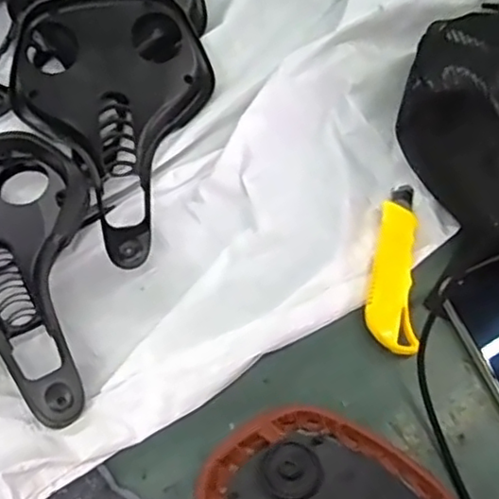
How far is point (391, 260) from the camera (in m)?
0.522
